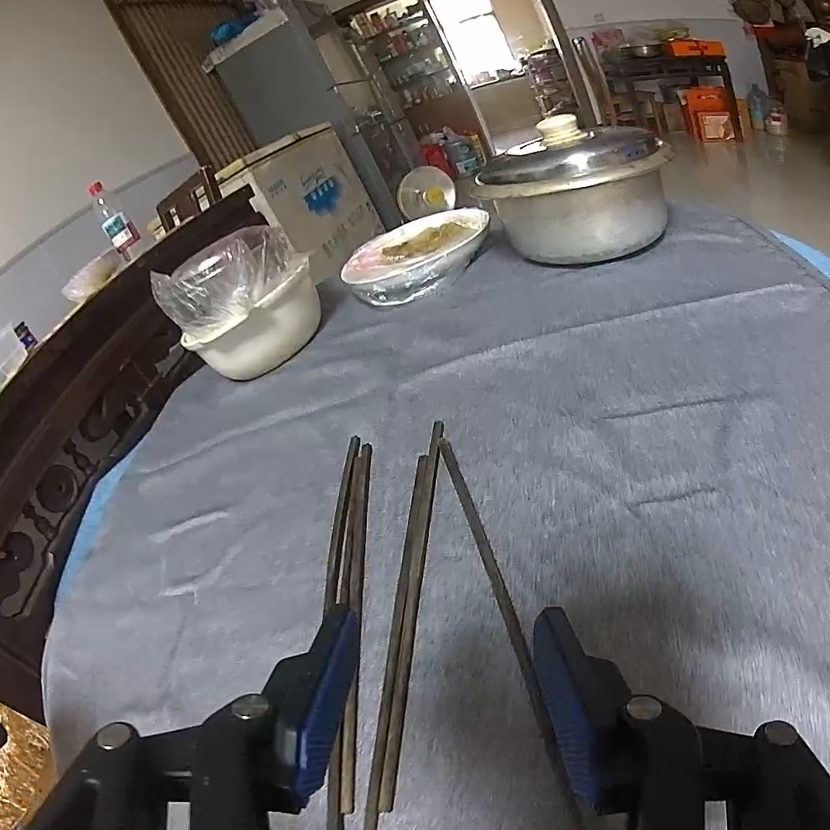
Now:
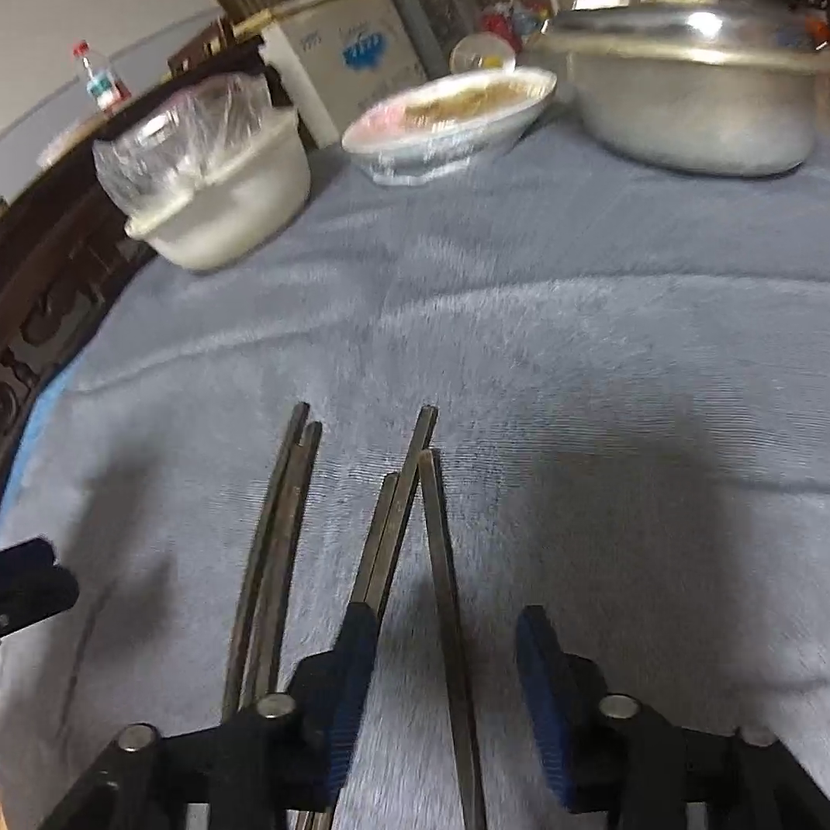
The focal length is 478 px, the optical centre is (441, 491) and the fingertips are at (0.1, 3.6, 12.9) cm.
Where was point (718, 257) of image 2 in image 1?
[600, 311]
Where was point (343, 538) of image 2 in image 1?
[398, 494]
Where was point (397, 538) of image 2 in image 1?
[432, 484]
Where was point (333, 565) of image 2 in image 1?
[394, 511]
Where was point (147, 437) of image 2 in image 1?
[227, 484]
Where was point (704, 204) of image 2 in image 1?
[593, 281]
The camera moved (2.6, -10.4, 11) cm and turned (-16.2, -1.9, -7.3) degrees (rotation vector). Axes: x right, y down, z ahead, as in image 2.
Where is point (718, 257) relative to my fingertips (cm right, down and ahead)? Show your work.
Same point in image 1: (600, 311)
Lens distortion: too large to triangulate
Depth by eye ≈ 18.7 cm
Right of the camera ≈ 13.8 cm
Down from the camera ≈ -11.6 cm
Offset = (right, down, depth) - fingertips = (13.8, -11.6, 18.7) - (0.1, 3.6, 12.9) = (13.7, -15.2, 5.8) cm
Between the fingers? no
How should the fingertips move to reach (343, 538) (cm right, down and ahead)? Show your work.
Same point in image 1: (398, 494)
Lens distortion: small
With the camera's turn undone = (398, 494) rotated by (16.2, 1.9, 7.3) degrees = (421, 351)
Parallax in y = 351 - 538 = -187 px
Pixels from centre = 351 - 491 = -140 px
Depth = (focal length × move down - pixels from centre × move ahead) / parallax = (478 × (-10.4) - (-140) × 11) / (-187) = (-4971.2 - (-1540)) / (-187) = -3431.2 / (-187) = 18.3 cm
Right of the camera = (x - centre x) × depth / focal length = (343 - 441) × 18.3 / 478 = -3.8 cm
Down from the camera = (y - centre y) × depth / focal length = (538 - 491) × 18.3 / 478 = 1.8 cm
Offset = (right, down, depth) - fingertips = (-3.8, 1.8, 18.3) - (0.1, 3.6, 12.9) = (-3.9, -1.8, 5.4) cm
Between the fingers? no
